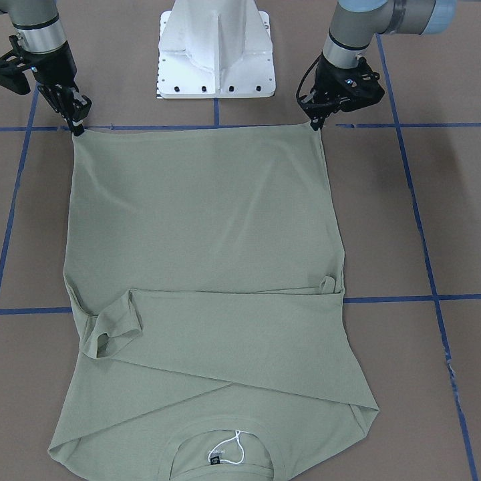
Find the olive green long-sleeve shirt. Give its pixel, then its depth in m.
(204, 285), 0.842 m
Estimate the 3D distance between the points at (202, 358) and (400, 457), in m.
0.36
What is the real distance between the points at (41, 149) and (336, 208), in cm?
62.1
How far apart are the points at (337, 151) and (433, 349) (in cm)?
44.2
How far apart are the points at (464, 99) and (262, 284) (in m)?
0.66
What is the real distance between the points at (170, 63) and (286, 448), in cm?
84.1
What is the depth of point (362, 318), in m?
0.84
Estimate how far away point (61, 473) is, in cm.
70.9
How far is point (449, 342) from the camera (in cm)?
82.2
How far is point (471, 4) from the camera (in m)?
1.19
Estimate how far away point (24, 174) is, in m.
0.93
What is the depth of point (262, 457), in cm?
72.9
